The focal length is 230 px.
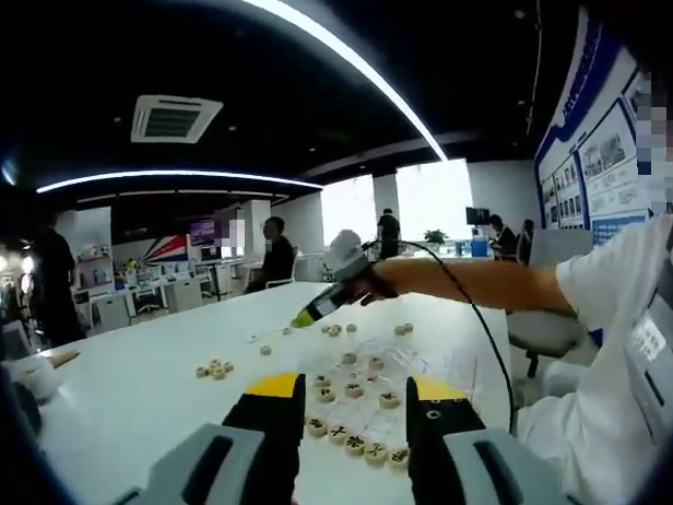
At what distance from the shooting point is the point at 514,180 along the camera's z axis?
3492 millimetres

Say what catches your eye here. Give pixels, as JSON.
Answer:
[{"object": "clear chessboard sheet", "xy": [443, 366]}]

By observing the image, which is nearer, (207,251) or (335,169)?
(207,251)

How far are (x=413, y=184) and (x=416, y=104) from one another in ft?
7.809

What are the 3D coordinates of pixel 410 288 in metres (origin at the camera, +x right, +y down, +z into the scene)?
(0.130, 0.062, 0.391)

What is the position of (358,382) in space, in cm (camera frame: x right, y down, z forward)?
(3.6, 21.4, 34.0)

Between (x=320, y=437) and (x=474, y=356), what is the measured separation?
1.030ft

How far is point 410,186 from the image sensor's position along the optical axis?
4.842m

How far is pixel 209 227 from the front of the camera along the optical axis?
3003 millimetres

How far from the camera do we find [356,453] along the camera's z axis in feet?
0.592

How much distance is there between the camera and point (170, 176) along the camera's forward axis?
3.693 meters

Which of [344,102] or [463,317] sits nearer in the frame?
[463,317]

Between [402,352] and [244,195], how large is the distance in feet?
21.261

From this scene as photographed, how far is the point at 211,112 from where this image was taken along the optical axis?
1.810 metres

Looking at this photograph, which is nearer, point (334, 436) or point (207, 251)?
point (334, 436)

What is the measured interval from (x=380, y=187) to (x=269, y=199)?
3.260 meters

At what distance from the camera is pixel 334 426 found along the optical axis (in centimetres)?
23.5

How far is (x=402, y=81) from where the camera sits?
6.748ft
